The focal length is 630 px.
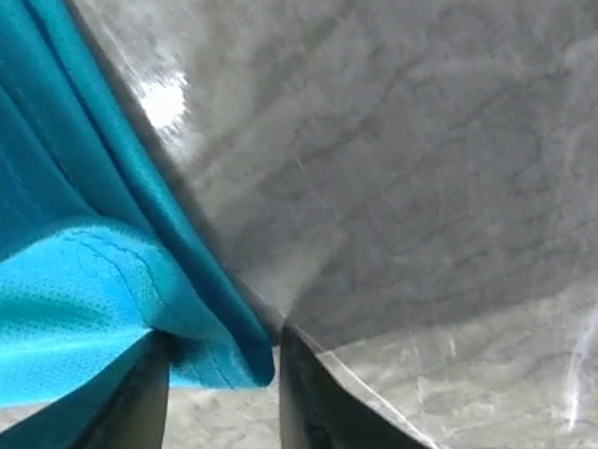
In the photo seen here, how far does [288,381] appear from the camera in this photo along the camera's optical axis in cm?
11.6

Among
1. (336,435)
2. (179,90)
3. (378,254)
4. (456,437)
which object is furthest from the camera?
(456,437)

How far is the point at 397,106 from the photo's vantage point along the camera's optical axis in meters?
0.104

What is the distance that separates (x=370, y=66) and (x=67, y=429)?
0.070 m

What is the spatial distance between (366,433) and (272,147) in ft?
0.169

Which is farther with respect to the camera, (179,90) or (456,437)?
(456,437)

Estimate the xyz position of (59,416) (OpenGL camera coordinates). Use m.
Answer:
(-0.036, -0.029, -0.090)

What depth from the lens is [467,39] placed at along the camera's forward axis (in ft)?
0.314

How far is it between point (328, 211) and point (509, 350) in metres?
0.055

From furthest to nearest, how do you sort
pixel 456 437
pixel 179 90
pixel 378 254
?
pixel 456 437, pixel 378 254, pixel 179 90

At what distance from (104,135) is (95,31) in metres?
0.018

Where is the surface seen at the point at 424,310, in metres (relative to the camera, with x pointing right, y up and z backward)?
(0.026, -0.019, -0.136)

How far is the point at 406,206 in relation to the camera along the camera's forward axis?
117 millimetres

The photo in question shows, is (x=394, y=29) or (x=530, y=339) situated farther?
(x=530, y=339)

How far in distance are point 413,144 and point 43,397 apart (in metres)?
0.119

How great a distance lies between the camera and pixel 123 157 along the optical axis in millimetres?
112

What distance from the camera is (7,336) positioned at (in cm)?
13.9

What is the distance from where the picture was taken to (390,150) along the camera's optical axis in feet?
0.361

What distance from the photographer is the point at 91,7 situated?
0.320 ft

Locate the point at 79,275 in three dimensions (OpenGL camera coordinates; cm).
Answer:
(-4.7, -1.1, -12.9)

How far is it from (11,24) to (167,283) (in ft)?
0.185

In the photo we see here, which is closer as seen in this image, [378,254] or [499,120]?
[499,120]

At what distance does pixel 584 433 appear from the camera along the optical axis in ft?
0.524
